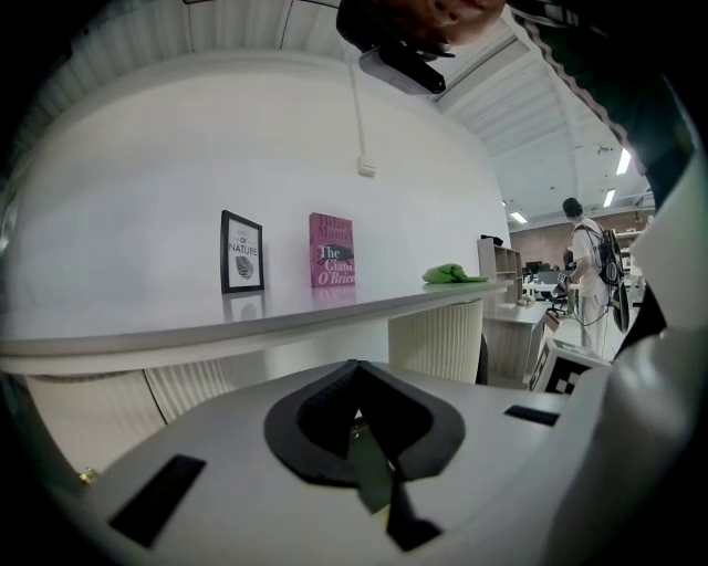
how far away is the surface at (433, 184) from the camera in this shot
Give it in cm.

About 93.7 cm.

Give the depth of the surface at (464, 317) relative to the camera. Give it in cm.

Around 34.5 cm.

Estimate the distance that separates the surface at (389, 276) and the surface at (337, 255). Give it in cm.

30.9 cm or so.

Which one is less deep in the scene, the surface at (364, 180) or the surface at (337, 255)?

Going with the surface at (337, 255).

